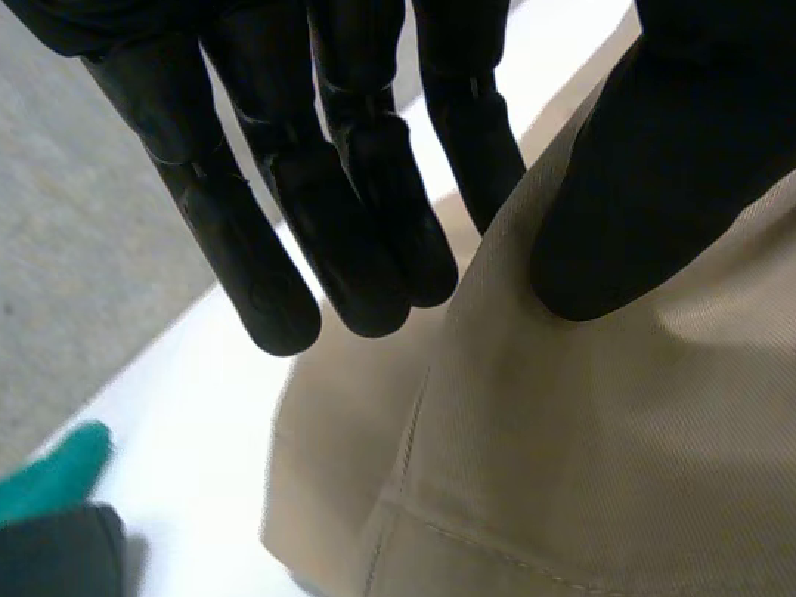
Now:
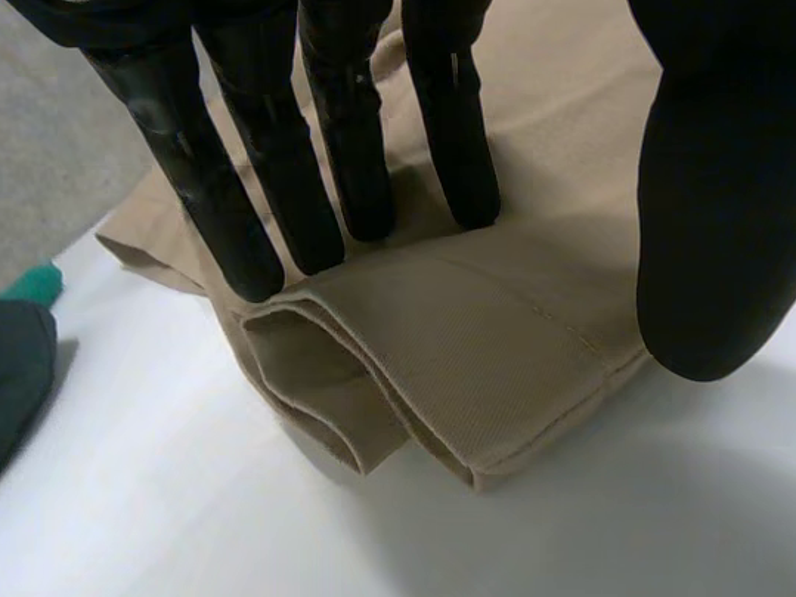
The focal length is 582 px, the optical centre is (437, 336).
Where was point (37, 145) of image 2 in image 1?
[78, 277]
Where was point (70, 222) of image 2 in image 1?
[109, 356]
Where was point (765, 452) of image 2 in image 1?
out of view
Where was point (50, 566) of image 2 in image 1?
out of view
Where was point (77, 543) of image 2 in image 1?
out of view
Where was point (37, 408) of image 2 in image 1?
out of view
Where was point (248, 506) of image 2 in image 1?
out of view
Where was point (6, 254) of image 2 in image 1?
[40, 399]
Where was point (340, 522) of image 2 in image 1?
out of view
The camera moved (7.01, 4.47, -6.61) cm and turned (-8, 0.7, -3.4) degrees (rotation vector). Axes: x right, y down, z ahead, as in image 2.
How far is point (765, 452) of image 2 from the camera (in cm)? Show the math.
In image 1: out of view, so can't triangulate
Depth by eye ~ 12.1 cm
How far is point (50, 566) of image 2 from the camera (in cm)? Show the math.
In image 1: out of view, so can't triangulate
Depth by eye ~ 19.0 cm
